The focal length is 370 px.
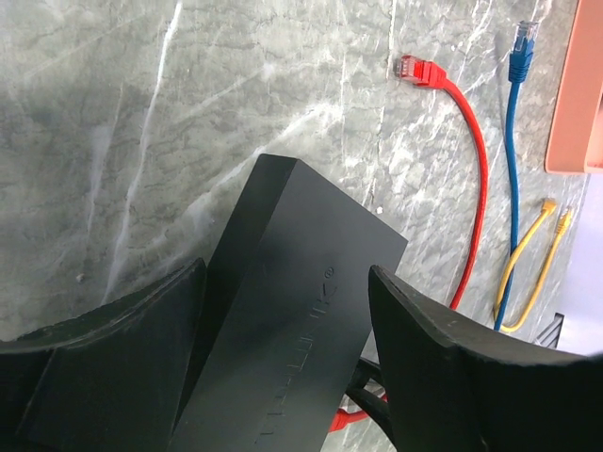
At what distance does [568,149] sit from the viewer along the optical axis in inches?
16.00

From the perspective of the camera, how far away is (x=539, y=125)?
388mm

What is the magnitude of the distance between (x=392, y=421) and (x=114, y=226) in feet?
0.362

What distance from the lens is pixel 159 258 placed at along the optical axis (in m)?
0.141

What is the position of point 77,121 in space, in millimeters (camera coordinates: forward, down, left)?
(113, -33, 69)

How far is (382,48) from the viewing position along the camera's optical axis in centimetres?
19.8

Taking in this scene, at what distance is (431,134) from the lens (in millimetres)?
250

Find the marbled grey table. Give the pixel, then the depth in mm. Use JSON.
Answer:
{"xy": [142, 113], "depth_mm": 125}

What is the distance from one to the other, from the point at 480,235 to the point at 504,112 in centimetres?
11.2

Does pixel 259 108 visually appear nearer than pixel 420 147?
Yes

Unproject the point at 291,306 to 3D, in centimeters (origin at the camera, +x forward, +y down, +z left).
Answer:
(15.6, 3.3, 0.4)

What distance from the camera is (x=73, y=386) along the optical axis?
0.064 meters

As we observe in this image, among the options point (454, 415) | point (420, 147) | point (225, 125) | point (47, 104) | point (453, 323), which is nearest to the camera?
point (454, 415)

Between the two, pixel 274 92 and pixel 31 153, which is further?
pixel 274 92

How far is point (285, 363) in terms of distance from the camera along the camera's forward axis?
0.531 ft

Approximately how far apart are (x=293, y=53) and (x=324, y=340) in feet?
0.434

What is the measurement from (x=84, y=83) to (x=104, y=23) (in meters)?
0.019

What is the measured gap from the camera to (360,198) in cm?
21.3
